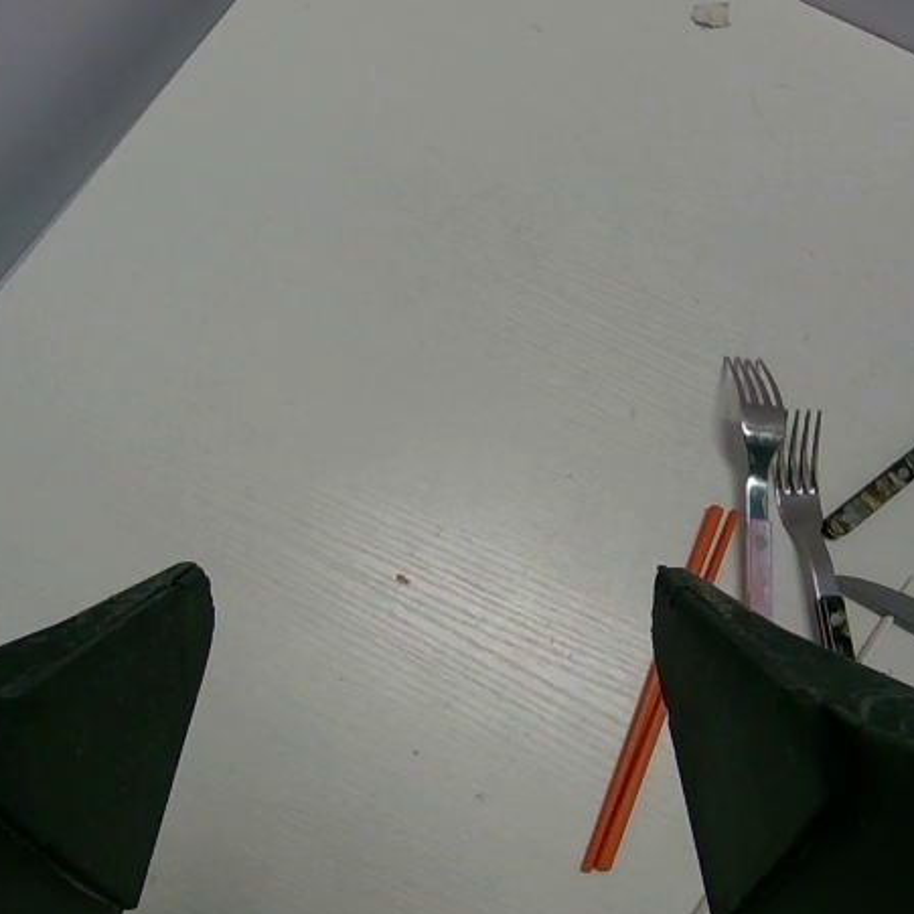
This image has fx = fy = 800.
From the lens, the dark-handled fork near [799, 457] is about 43 cm away.
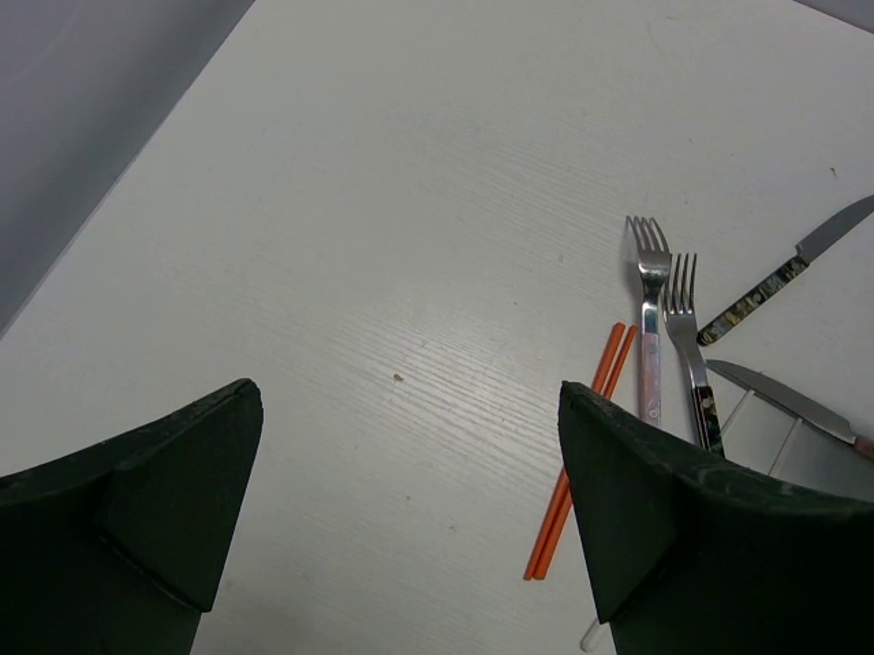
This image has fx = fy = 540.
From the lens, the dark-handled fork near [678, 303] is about 40 cm away.
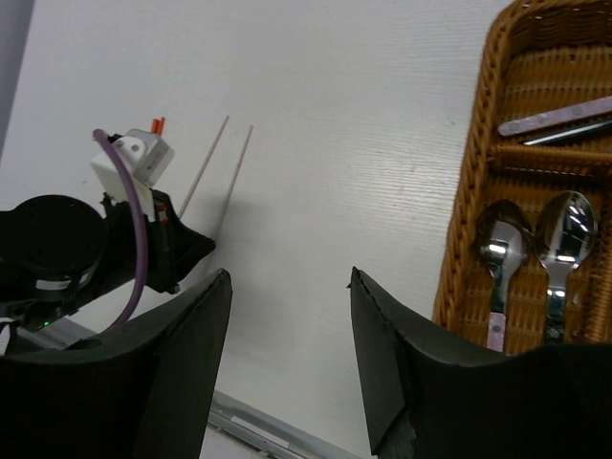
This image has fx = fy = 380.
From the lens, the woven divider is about 32 cm away.
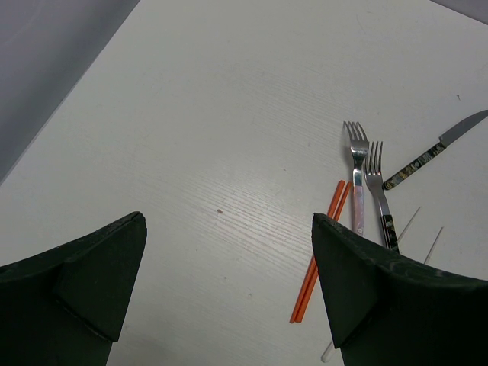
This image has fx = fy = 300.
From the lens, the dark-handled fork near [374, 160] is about 41 cm away.
